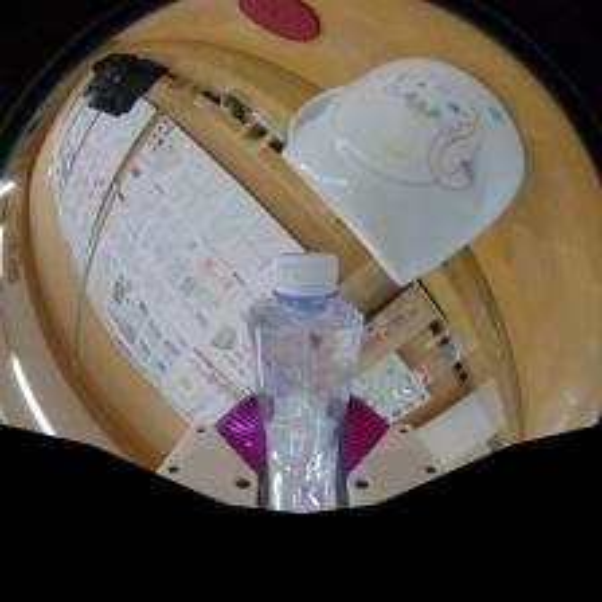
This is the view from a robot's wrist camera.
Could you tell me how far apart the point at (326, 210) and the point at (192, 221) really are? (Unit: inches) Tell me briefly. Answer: That's roughly 18.9 inches.
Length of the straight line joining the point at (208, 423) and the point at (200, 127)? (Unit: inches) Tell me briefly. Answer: About 56.9 inches, straight-line.
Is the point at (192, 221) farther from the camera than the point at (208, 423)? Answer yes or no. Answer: no
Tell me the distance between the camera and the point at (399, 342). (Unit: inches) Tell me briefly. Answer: About 21.8 inches.
